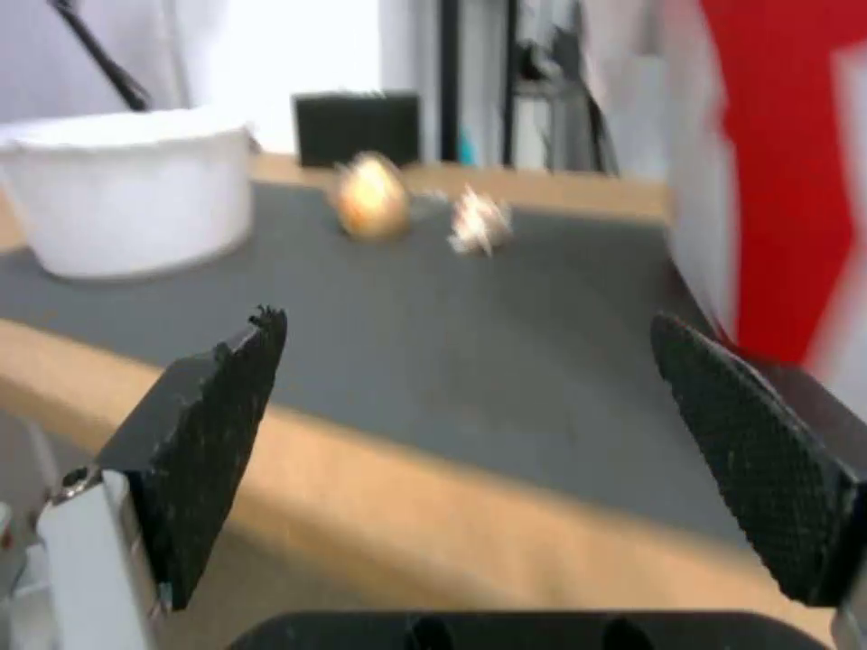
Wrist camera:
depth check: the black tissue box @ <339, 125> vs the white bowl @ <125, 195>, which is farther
The black tissue box.

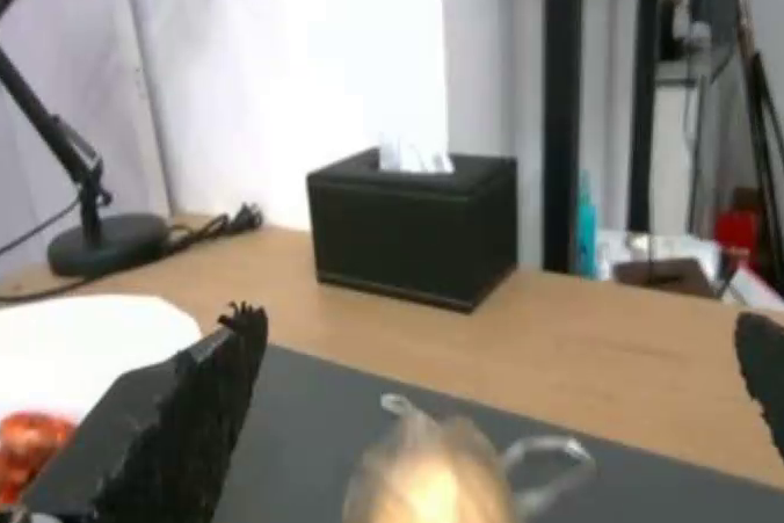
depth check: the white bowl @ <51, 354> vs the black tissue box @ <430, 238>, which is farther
The black tissue box.

